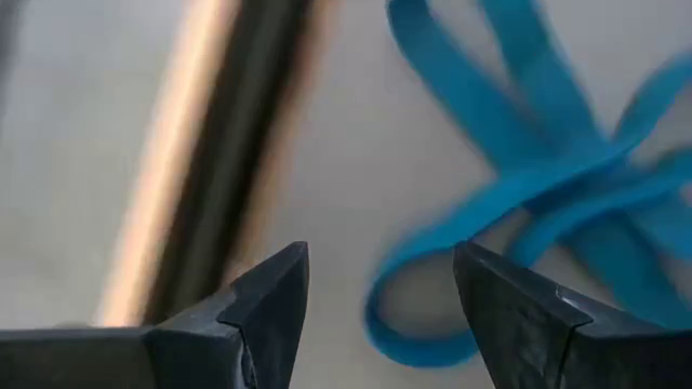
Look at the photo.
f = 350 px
- the 3d offset from hand to the dark table frame rail at column 216, row 141 in hand frame
- Approximately 0.054 m left, 0.034 m up and 0.018 m forward.
